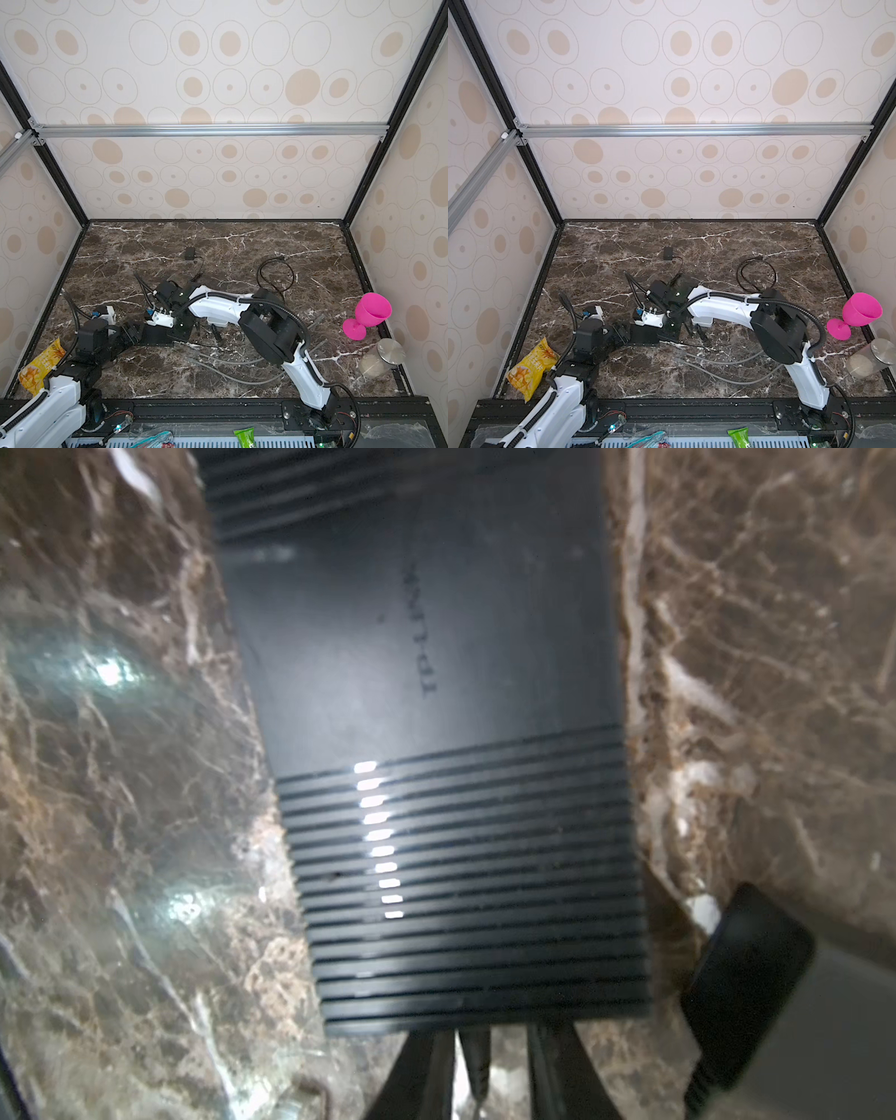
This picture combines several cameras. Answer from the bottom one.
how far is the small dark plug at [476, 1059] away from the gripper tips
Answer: Approximately 0.013 metres.
